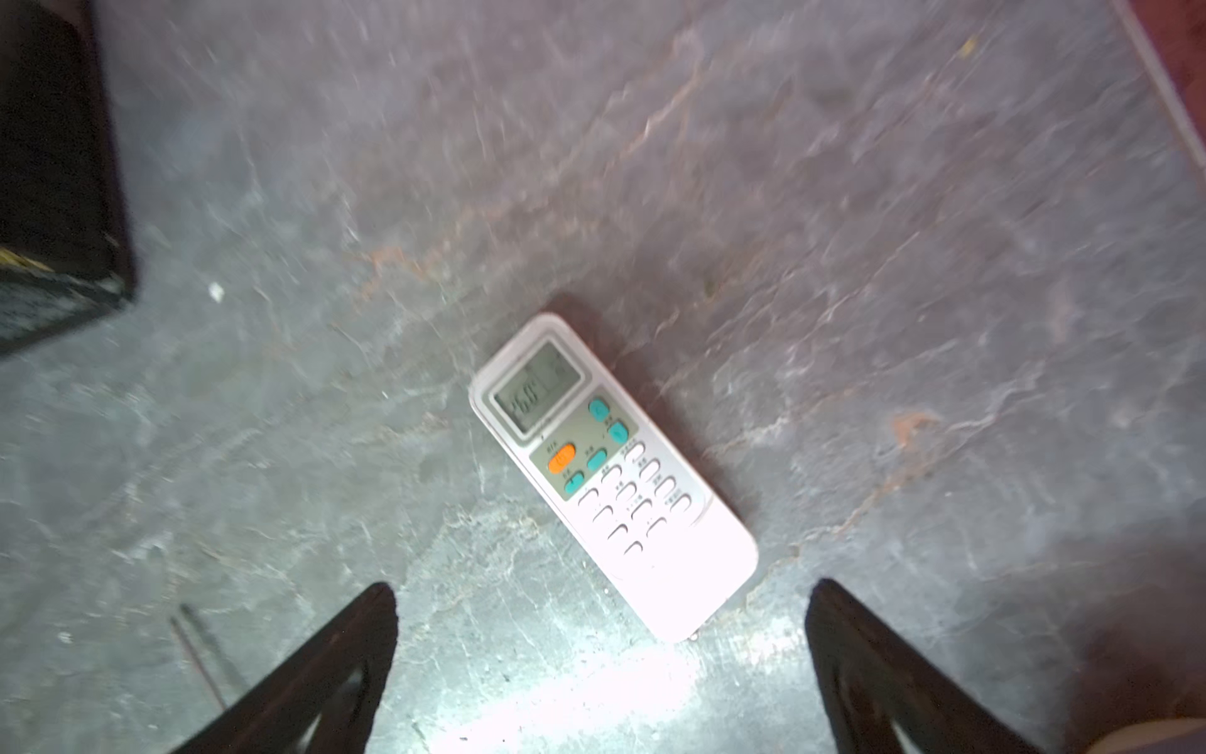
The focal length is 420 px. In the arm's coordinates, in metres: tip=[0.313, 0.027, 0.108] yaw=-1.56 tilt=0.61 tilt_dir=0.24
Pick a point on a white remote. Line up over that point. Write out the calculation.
White remote: pixel (663, 538)
Where the gripper would land: (620, 526)
Offset right in the picture ≈ 0.016 m
Offset up in the picture ≈ -0.004 m
Picture right, in the arm's axes = (cos(yaw), sin(yaw)) = (cos(-1.56), sin(-1.56)) = (0.011, -1.000)
Picture up, in the arm's axes = (-sin(yaw), cos(yaw)) = (1.000, 0.011)
Move = offset right × picture right + offset up × picture up = 0.016 × (0.011, -1.000) + (-0.004) × (1.000, 0.011) = (-0.004, -0.016) m
New position = tip + move = (0.313, 0.027) + (-0.004, -0.016) = (0.309, 0.011) m
Length of the move = √((-0.004)² + (-0.016)²) = 0.016 m
Lined up already (within 0.02 m)? 0.016 < 0.02, so yes
